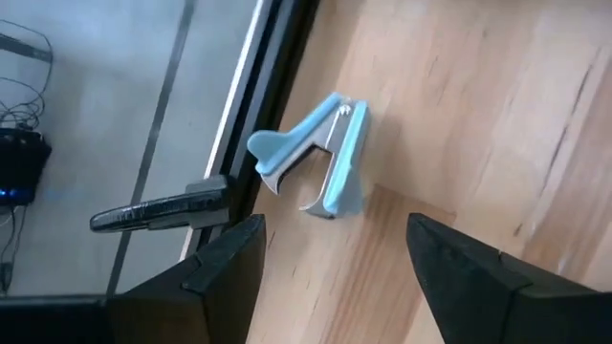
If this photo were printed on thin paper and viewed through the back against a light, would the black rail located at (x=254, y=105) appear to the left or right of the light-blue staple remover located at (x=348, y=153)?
right

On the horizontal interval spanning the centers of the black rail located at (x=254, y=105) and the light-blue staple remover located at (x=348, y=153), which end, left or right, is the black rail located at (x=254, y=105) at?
left

